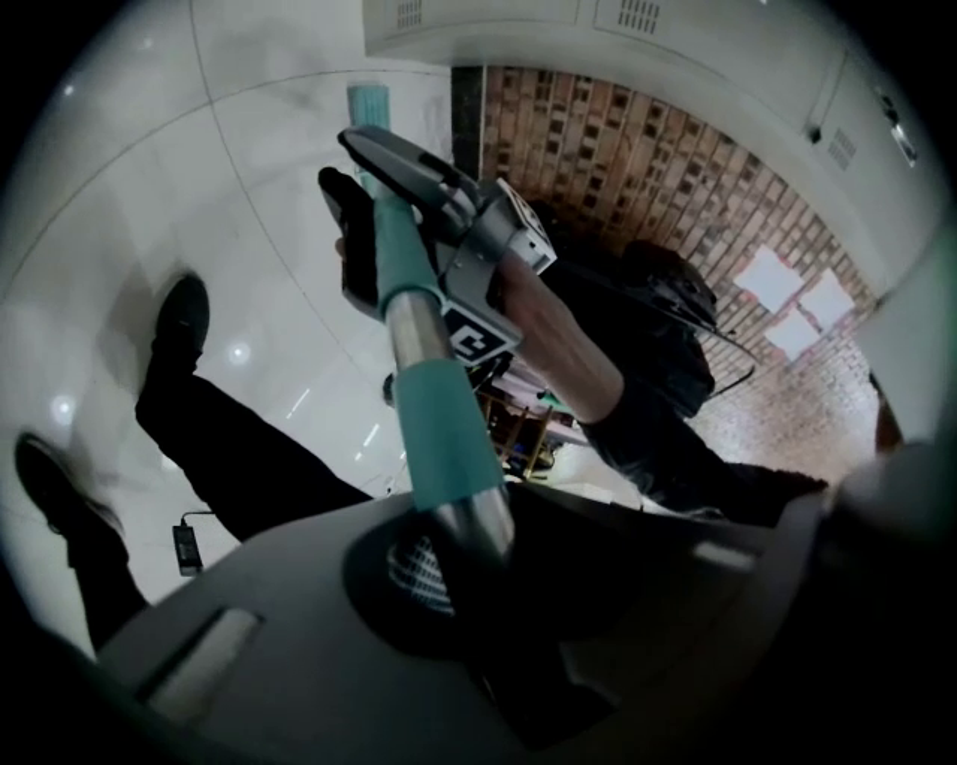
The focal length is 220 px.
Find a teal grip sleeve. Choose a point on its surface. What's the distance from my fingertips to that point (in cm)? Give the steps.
Where the fingertips would meet: pixel (494, 486), depth ≈ 11.0 cm
Teal grip sleeve: pixel (453, 463), depth ≈ 8.3 cm
Ahead = object depth - fingertip depth = 8.3 - 11.0 = -2.7 cm
Right of the fingertips ≈ -1.8 cm
Down from the fingertips ≈ -2.2 cm
Distance = √(ahead² + right² + down²) = √((-2.7)² + (-1.8)² + (-2.2)²) = 3.9 cm
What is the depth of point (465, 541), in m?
0.075
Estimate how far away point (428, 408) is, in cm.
9.0
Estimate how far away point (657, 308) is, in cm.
54.1
